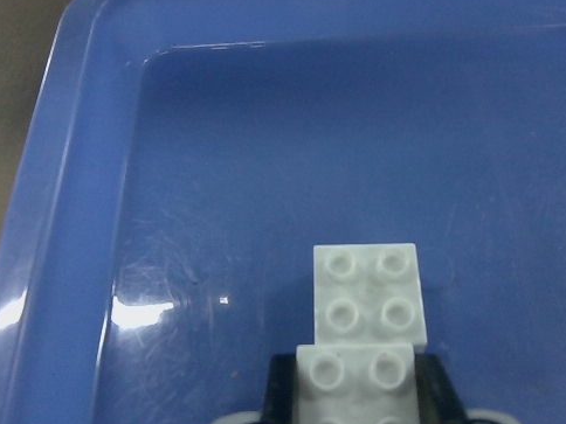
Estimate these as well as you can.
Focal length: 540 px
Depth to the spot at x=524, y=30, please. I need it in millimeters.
240
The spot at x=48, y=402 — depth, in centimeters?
16.4
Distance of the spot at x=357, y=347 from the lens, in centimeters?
14.7
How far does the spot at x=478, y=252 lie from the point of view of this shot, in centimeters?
18.7
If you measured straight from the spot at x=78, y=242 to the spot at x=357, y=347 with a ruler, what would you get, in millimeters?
102
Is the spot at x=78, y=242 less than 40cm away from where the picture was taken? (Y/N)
Y
